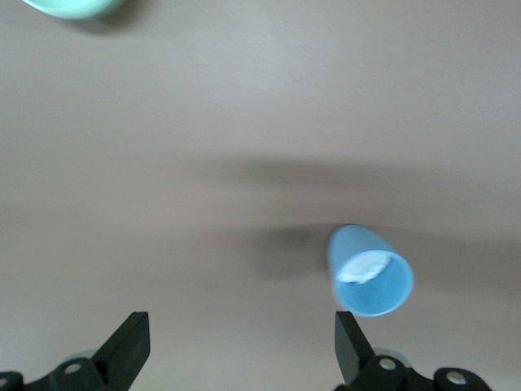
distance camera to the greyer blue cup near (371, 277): 39.2 cm
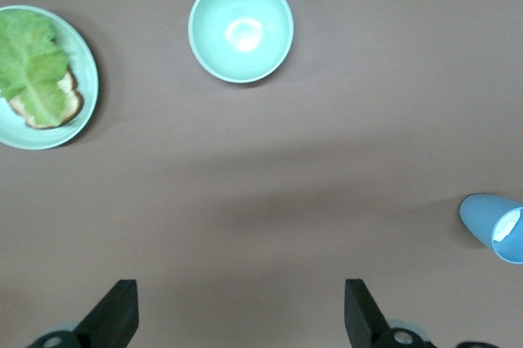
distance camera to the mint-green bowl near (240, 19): 48.8 cm
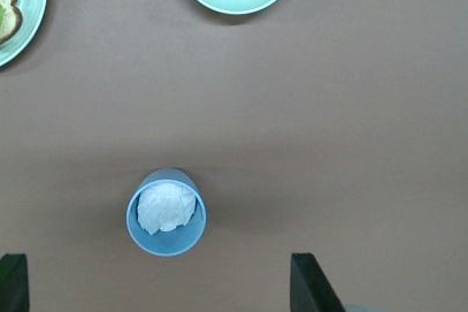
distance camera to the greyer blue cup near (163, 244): 47.7 cm
